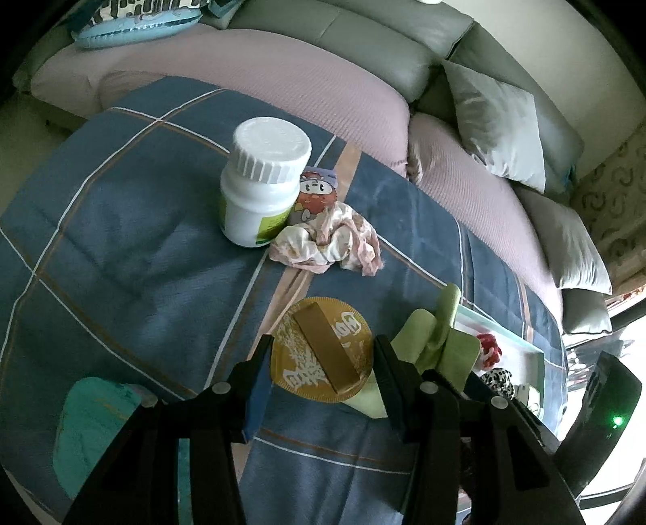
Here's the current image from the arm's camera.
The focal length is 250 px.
Depth of the point at [143, 334] from the viewer? Round it.
14 cm.
At what distance from the camera does the point at [182, 328] appear? Round it.
16 cm.
What is the depth value of the point at [395, 237]? Round it.
27 cm.
Given 80 cm, is the point at [443, 215] nearer the camera than that? Return a boolean.
True
Would the point at [244, 430] be farther from the viewpoint than the point at [252, 262]? Return a boolean.
False
Where along the depth axis is the point at [268, 466], counting from the camera? Round it.
14 cm.
